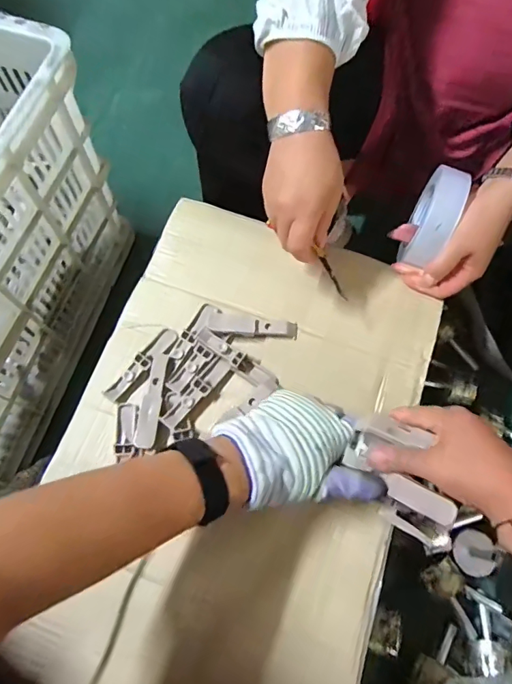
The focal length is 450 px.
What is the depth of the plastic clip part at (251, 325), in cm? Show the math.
Edges: (205, 323), (297, 330)
Real size ≈ 10.3 cm
Apparent size = sqrt((297 - 205)^2 + (330 - 323)^2) = 92 px
Distance = focal length * real size / apparent size = 450 * 10.3 / 92 = 50.4 cm
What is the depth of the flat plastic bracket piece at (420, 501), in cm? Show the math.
Edges: (382, 479), (456, 516)
Real size ≈ 6.9 cm
Apparent size = sqrt((456 - 382)^2 + (516 - 479)^2) = 83 px
Distance = focal length * real size / apparent size = 450 * 6.9 / 83 = 37.4 cm
